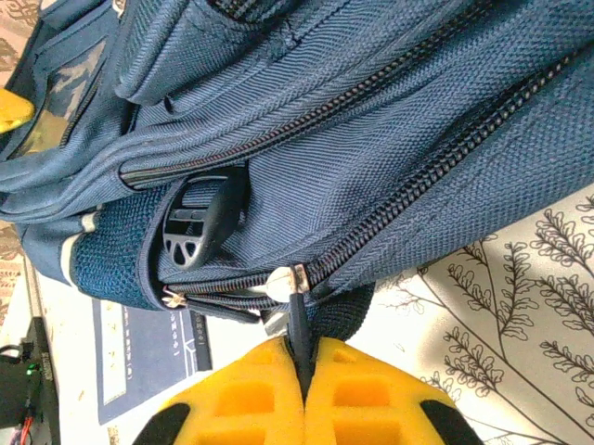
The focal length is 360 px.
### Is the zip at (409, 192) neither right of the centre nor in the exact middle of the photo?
no

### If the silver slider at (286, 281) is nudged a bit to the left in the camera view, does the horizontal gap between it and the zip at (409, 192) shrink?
no

